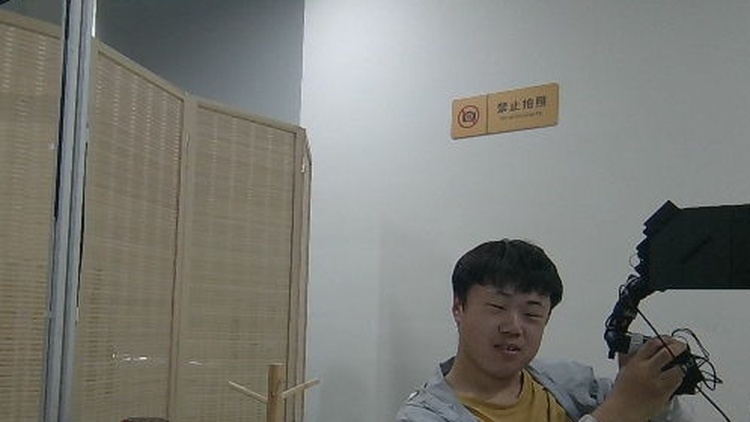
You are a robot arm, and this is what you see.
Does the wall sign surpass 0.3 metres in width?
No

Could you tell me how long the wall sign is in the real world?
Approx. 0.39 metres

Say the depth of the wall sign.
Approx. 2.49 metres

